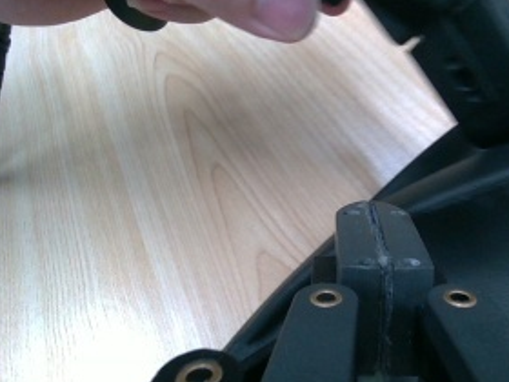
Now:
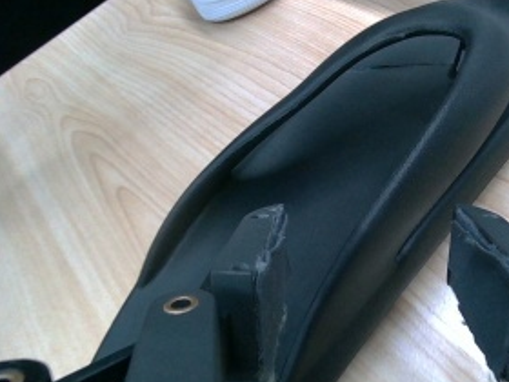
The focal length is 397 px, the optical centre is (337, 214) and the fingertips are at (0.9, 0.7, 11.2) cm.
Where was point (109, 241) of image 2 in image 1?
[197, 233]
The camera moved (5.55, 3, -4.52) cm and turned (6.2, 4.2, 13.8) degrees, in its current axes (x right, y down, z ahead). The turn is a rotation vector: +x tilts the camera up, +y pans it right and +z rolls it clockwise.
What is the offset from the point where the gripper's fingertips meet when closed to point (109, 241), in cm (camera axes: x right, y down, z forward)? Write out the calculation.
Same point in image 1: (197, 233)
Lens distortion: small
With the camera's turn undone = (197, 233) rotated by (-6.2, -4.2, -13.8) degrees = (175, 315)
Parallax in y = 315 - 241 = 74 px
Pixels from centre = 315 - 214 = 101 px
Depth = (focal length × move down - pixels from centre × move ahead) / parallax = (397 × 3 - 101 × (-4.52)) / 74 = (1191 - (-456.52)) / 74 = 1647.52 / 74 = 22.3 cm
Right of the camera = (x - centre x) × depth / focal length = (109 - 337) × 22.3 / 397 = -12.8 cm
Down from the camera = (y - centre y) × depth / focal length = (241 - 214) × 22.3 / 397 = 1.5 cm
From the fingertips = (right, down, depth) - fingertips = (-12.8, 1.5, 22.3) - (0.9, 0.7, 11.2) = (-13.7, 0.8, 11.1) cm
Would the fingertips close on that exact spot? no
